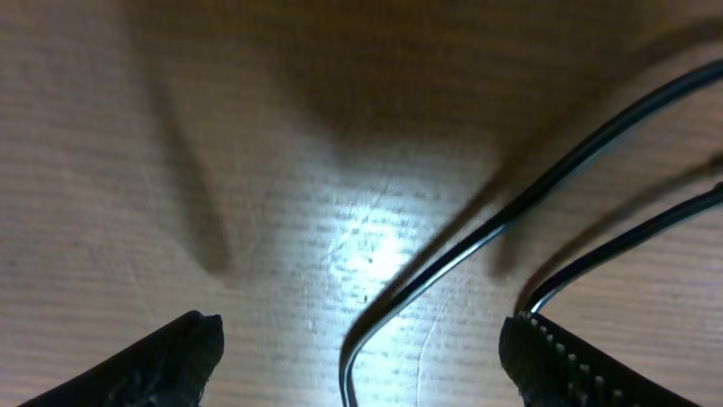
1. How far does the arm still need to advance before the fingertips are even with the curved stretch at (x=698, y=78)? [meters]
0.013 m
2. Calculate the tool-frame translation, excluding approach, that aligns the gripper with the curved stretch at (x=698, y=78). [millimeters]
74 mm right, then 62 mm up
